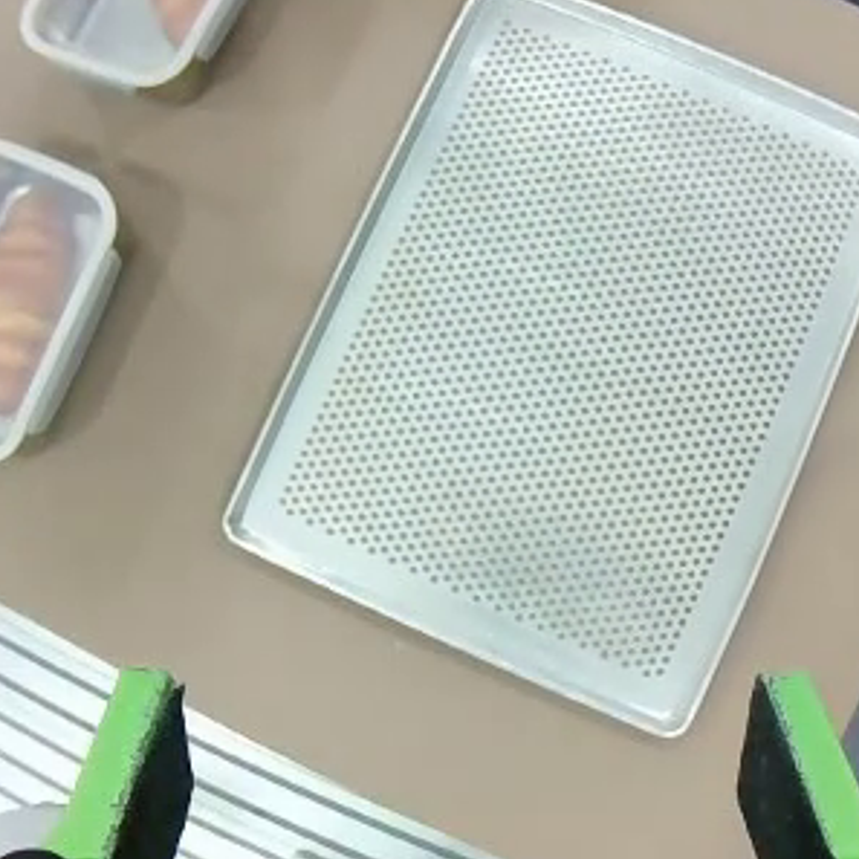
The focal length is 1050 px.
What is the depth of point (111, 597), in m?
0.637
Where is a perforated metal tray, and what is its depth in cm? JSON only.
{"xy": [536, 441], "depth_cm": 63.1}
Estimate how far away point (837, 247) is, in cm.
63.3
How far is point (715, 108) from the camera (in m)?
0.648
